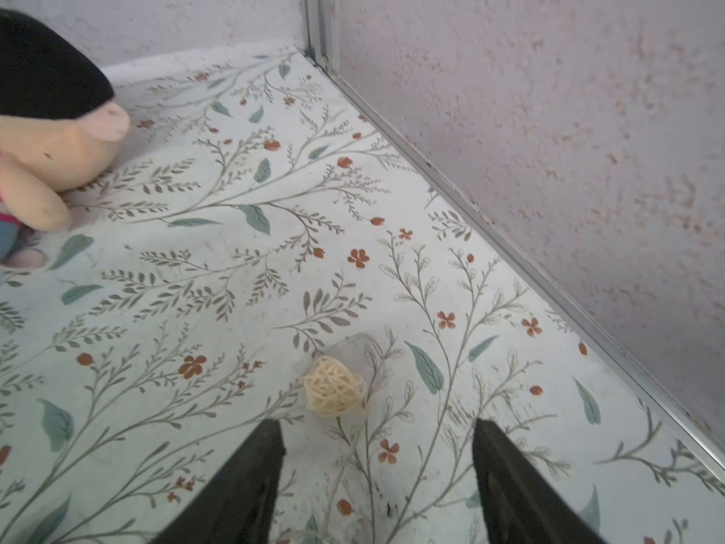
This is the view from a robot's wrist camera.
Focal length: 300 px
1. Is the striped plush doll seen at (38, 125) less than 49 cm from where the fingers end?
yes
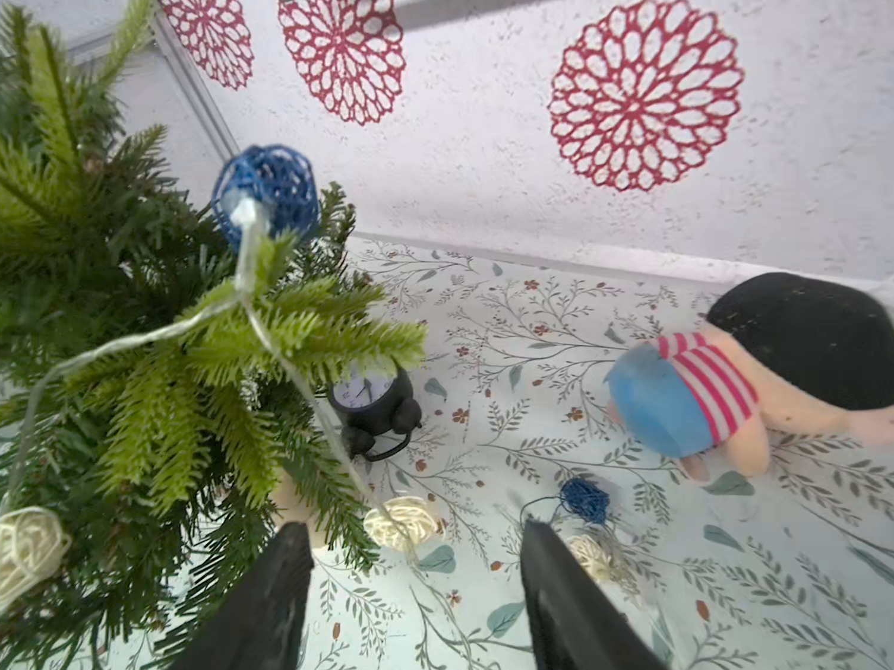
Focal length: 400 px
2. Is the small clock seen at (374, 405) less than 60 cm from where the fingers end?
yes
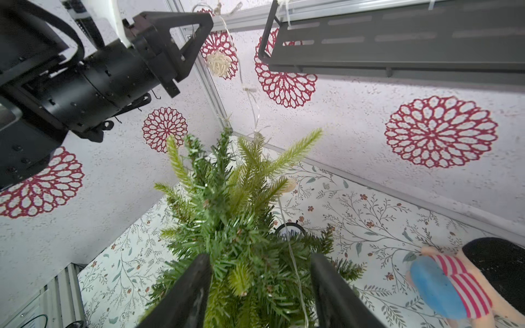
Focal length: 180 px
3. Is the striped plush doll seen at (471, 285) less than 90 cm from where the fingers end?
yes
